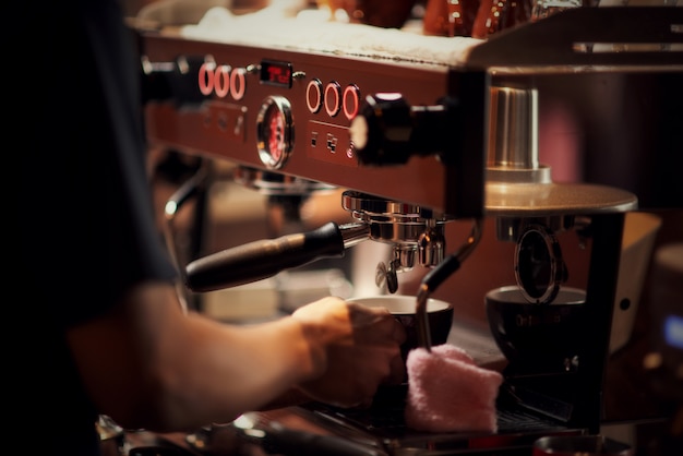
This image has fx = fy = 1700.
[request] How far apart are the steam wand near (440, 278) and pixel (51, 14) in real space, point to point in metres?
[reply] Around 0.37 m.
[request] What's the camera depth reading for the steam wand near (440, 278) in metres?
[reply] Maybe 1.31 m.
[request] depth from camera for the pink towel near (450, 392)
In metres, please.
[reply] About 1.38 m.
[request] Estimate the depth separation of pixel (170, 18) relative to pixel (51, 14). In metres, please.
[reply] Estimated 0.87 m.
[request] Tell me how far into the scene the gauge dial near (275, 131) sits, measured from the camera. In metres, please.
[reply] About 1.60 m.
